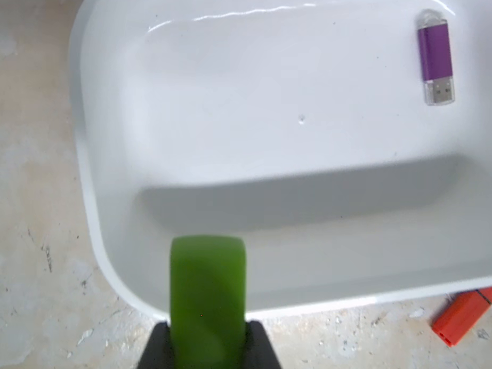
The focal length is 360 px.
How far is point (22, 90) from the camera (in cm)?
21.8
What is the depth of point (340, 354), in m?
0.245
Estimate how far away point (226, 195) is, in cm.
22.6
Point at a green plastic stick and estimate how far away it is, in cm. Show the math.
Pixel: (206, 259)
Opposite edges: (171, 337), (244, 338)
Span in the image = √((244 − 171)² + (338 − 337)²) = 73 px
Physical span ≈ 1.7 cm
Depth = focal length × physical span / span in the image = 360 × 1.7 / 73 = 8.4 cm
